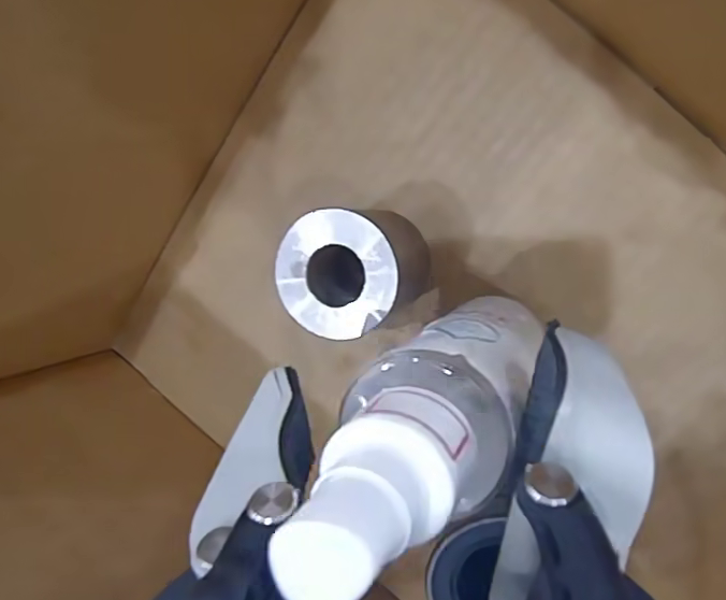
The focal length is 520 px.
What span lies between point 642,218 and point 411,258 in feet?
0.26

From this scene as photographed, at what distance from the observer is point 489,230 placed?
184mm

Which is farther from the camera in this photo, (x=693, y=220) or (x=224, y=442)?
(x=224, y=442)

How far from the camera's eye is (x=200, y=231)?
0.22m

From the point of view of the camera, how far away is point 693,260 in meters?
0.16

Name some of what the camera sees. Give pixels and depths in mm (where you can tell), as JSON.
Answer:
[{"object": "clear bottle", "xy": [447, 398]}, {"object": "short metal cylinder", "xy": [336, 274], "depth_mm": 159}, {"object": "white cap", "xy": [345, 544], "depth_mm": 71}, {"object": "box walls", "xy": [725, 44], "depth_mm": 108}]

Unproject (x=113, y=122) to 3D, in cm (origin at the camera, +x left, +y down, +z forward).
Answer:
(7.3, -5.1, 16.5)

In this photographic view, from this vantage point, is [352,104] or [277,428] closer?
[277,428]

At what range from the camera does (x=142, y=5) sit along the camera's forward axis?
0.15 metres

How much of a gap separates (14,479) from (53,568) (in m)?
0.04

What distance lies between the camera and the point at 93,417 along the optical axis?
8.29 inches

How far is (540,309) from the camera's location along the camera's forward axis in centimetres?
18.0

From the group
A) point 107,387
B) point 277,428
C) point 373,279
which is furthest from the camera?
point 107,387

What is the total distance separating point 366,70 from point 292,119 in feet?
0.11

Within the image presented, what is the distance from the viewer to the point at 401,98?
0.19 meters

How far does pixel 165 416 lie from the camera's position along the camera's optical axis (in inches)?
9.17

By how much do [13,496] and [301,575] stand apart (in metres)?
0.14

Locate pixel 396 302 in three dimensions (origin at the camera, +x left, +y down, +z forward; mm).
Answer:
(-9, 1, 152)
